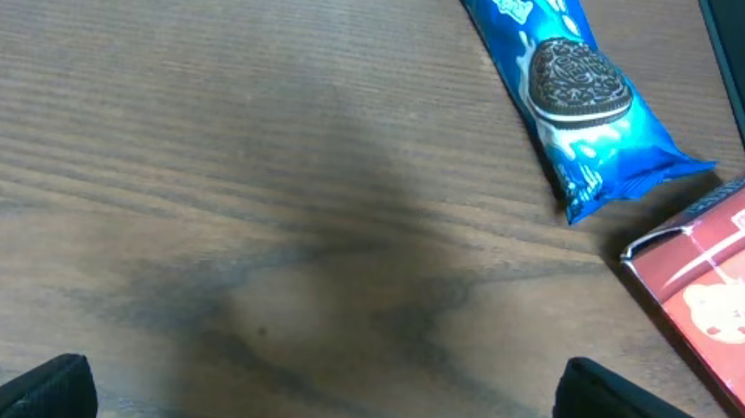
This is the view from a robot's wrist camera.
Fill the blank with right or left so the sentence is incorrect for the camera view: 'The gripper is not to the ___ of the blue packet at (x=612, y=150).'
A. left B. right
A
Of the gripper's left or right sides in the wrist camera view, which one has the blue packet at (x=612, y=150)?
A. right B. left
A
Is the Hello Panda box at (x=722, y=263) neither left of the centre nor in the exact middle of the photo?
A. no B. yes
B
